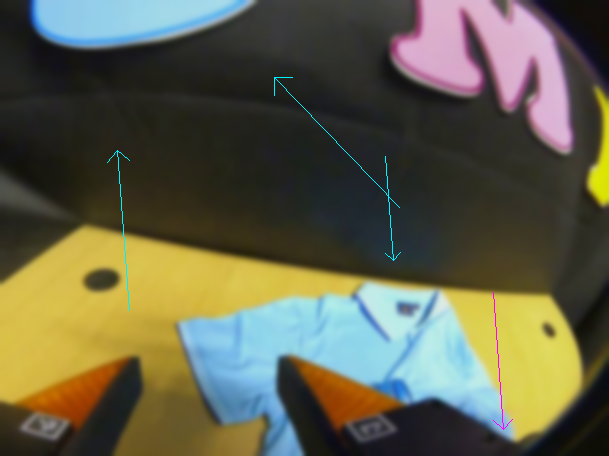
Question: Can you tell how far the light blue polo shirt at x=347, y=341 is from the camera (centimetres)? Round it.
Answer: 33 centimeters.

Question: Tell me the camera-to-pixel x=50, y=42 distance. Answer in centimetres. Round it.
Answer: 15 centimeters.

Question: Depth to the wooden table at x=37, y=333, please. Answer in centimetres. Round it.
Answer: 18 centimeters.

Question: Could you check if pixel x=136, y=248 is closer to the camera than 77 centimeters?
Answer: Yes.

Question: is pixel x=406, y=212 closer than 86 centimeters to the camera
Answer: Yes.

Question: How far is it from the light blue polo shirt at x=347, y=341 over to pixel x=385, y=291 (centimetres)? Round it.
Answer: 13 centimeters.

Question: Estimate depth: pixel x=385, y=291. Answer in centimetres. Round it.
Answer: 43 centimeters.

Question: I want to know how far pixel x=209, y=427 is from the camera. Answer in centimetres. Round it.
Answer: 18 centimeters.

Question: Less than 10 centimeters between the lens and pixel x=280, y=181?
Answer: No.

